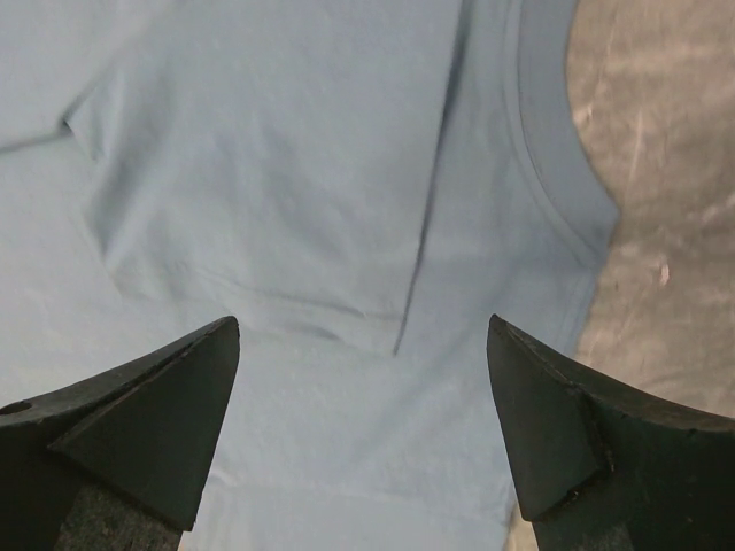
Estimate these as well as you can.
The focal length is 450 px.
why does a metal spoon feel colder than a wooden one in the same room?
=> metal conducts heat away from your hand faster than wood does, so it feels colder even at the same temperature.
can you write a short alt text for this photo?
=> a robot gripper hovers over a partly folded garment lying on a brownish surface.
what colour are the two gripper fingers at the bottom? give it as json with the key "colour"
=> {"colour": "black"}
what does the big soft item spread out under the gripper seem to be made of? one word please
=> fabric
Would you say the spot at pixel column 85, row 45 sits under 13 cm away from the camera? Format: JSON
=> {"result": false}
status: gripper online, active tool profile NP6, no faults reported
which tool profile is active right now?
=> tool profile NP6
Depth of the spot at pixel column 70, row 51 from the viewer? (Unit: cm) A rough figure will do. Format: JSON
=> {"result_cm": 25}
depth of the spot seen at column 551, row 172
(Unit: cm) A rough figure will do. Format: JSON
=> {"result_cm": 21}
